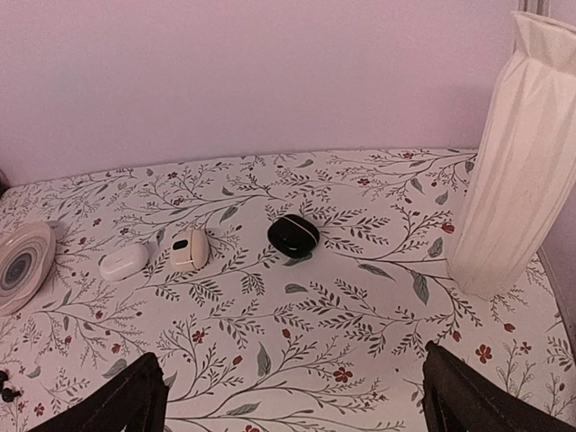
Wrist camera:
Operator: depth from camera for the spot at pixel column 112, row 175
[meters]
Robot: 0.514
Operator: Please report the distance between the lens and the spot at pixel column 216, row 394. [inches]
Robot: 8.9
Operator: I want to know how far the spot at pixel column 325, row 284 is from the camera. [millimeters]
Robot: 294
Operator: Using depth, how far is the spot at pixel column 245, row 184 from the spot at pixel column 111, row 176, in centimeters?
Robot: 28.9
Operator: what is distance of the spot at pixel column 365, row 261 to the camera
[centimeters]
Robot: 30.6
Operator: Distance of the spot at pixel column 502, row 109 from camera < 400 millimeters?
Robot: Yep.
